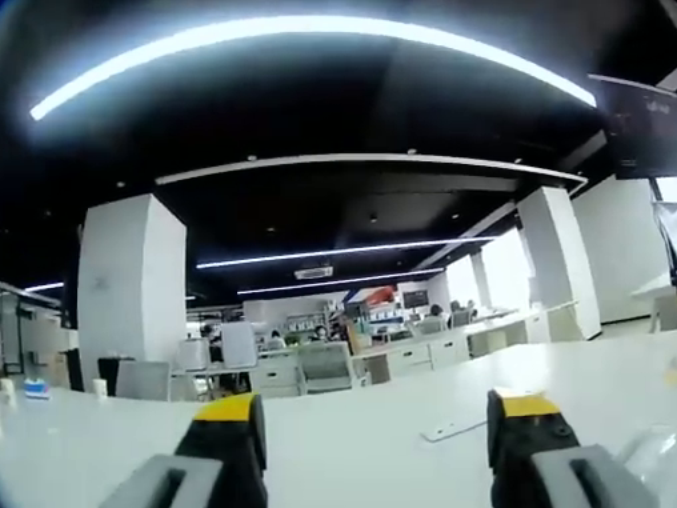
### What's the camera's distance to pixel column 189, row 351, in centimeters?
Approximately 223 cm.

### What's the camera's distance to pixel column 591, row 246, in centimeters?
Approximately 343 cm.

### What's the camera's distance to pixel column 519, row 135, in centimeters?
Approximately 278 cm.

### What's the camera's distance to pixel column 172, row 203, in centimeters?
Approximately 310 cm.

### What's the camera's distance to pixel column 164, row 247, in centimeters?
Approximately 282 cm.

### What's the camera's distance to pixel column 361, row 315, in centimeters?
Approximately 492 cm.

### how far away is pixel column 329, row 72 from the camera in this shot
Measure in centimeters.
Maybe 198 cm.

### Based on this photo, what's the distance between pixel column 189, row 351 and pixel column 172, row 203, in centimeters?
I'd say 190 cm.

